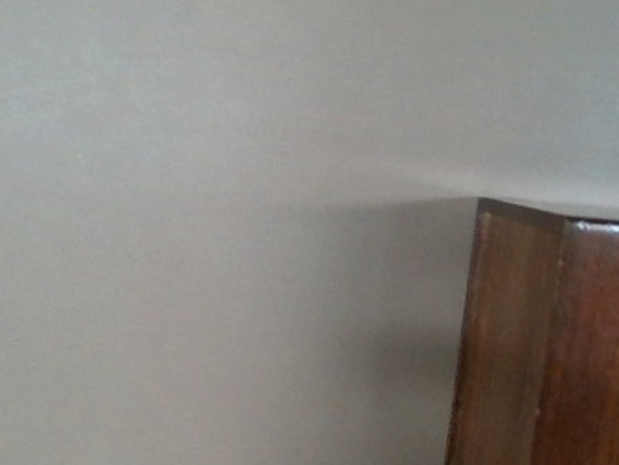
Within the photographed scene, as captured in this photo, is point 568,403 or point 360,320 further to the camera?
point 360,320

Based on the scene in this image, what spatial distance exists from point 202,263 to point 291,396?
140 mm

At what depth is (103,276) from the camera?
24.15 inches

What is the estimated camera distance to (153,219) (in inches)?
23.98

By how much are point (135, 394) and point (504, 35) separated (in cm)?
43.7

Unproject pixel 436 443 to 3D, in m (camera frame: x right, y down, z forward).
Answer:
(0.113, 0.189, 0.627)

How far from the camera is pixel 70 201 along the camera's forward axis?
60.7 centimetres

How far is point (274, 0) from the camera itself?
0.592m

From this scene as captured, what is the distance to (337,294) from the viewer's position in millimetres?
615

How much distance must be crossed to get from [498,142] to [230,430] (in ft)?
1.118

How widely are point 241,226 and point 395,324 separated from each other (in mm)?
158

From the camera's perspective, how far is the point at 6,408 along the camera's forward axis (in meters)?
0.625

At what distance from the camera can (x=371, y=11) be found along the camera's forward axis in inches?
23.33

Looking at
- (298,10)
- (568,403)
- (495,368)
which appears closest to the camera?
(568,403)

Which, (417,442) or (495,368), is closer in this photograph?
(495,368)

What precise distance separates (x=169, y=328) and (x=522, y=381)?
31.0 cm

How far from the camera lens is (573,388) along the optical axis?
1.333 feet

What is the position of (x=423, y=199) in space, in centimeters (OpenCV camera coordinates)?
(9.5, -2.7, 60.7)

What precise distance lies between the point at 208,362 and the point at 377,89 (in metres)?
0.275

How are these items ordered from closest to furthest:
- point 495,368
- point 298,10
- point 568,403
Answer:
point 568,403
point 495,368
point 298,10

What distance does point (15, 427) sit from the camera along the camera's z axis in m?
0.627

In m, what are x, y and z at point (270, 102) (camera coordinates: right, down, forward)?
(-0.032, -0.107, 0.600)

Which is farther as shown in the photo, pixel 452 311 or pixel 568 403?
pixel 452 311
